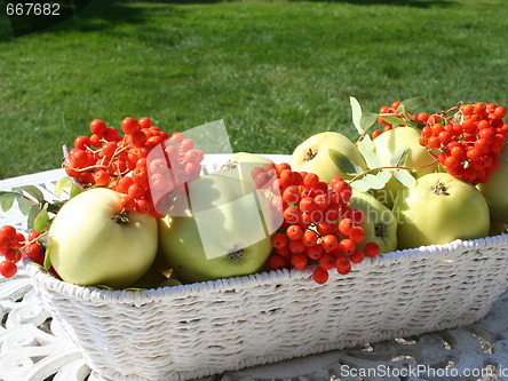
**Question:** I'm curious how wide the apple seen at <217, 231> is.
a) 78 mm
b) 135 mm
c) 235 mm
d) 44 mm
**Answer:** a)

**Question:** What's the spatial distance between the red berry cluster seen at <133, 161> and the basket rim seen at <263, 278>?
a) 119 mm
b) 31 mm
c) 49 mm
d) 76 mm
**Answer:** a)

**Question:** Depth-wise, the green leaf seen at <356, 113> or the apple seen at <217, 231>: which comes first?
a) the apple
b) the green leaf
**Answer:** a)

